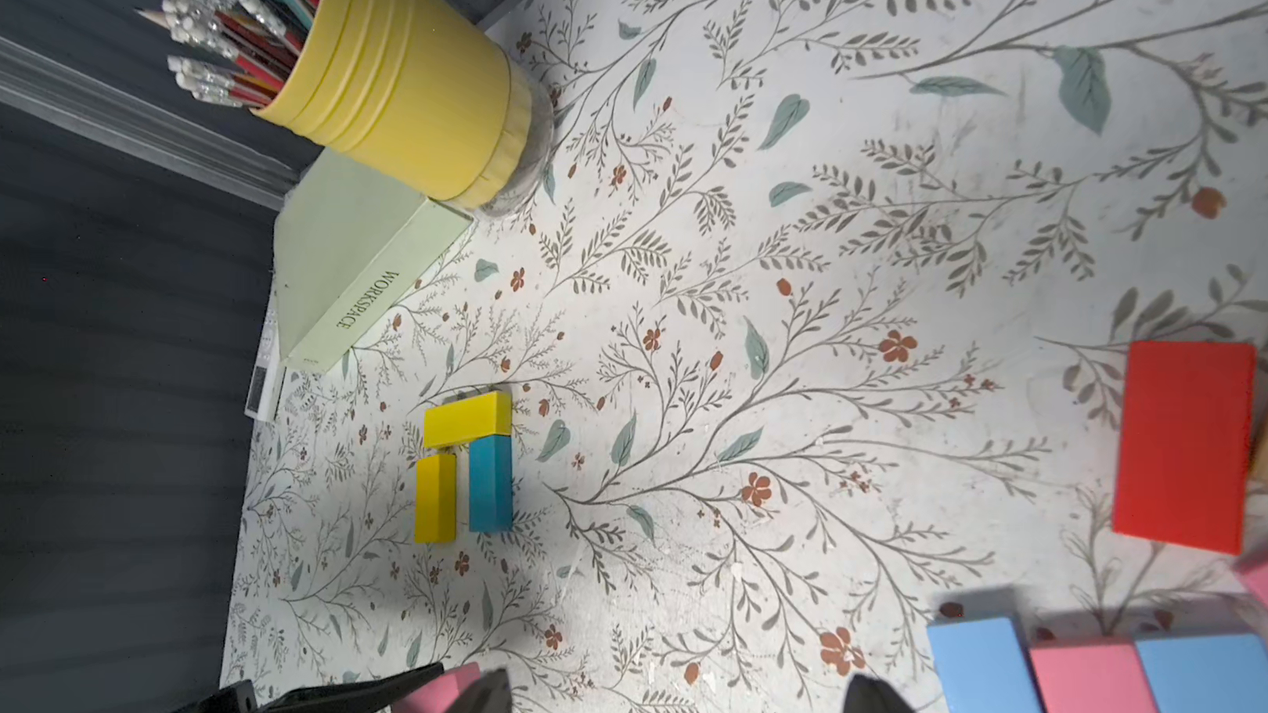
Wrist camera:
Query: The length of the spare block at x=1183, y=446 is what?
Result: 0.06 meters
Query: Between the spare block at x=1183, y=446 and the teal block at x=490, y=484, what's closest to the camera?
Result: The spare block
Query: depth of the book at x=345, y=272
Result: 0.47 meters
